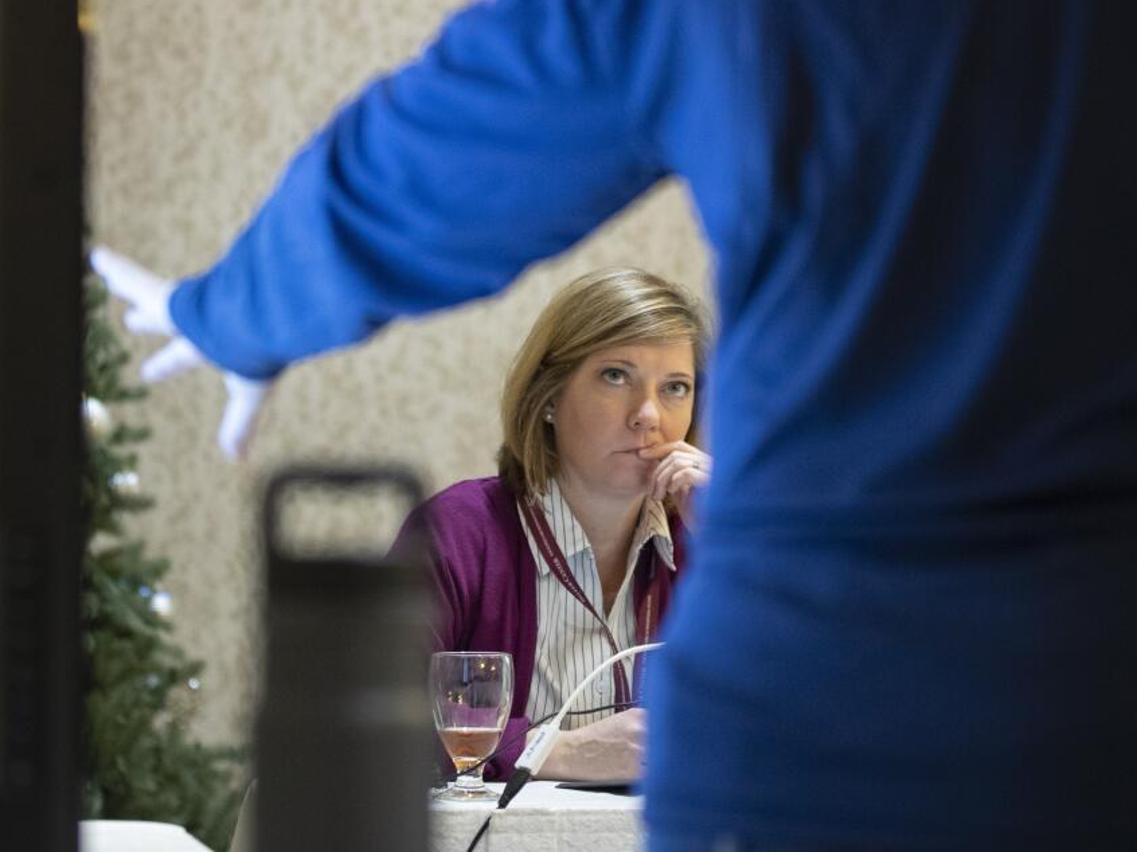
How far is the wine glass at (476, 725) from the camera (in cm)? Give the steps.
Edges: (471, 652), (471, 798)
Real span ≈ 15.6 cm
Span in the image = 798 − 652 = 146 px
Focal length ≈ 3890 px
Distance = focal length × real span ÷ span in the image = 3890 × 15.6 ÷ 146 = 415.6 cm
